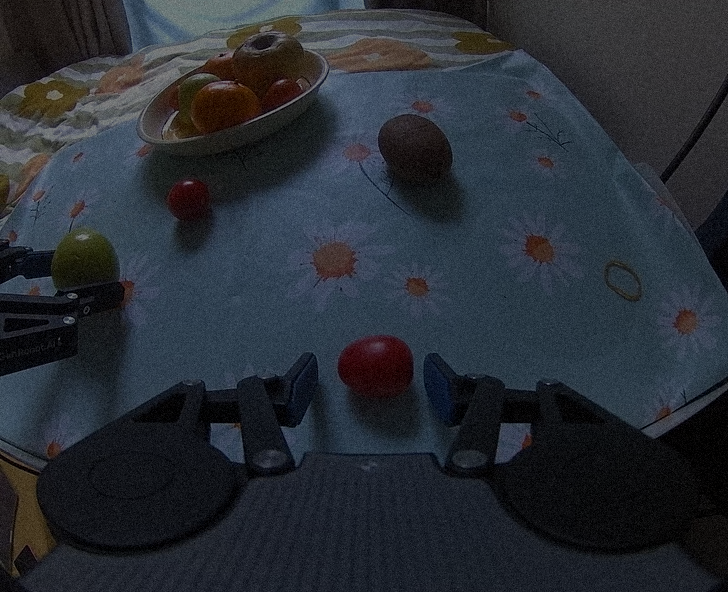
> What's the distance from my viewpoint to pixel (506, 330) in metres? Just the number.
0.176
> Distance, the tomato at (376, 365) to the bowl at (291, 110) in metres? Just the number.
0.218
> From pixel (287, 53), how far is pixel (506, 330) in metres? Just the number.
0.289
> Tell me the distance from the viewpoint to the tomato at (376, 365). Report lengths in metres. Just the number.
0.129
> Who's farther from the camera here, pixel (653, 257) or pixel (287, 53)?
pixel (287, 53)
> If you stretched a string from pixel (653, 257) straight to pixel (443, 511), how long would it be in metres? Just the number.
0.258
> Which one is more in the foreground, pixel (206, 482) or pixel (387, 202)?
pixel (206, 482)
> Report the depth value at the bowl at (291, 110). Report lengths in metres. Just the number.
0.248
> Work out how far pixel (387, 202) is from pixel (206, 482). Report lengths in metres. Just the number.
0.204
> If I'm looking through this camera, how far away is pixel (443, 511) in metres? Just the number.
0.044
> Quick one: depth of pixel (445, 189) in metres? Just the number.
0.232
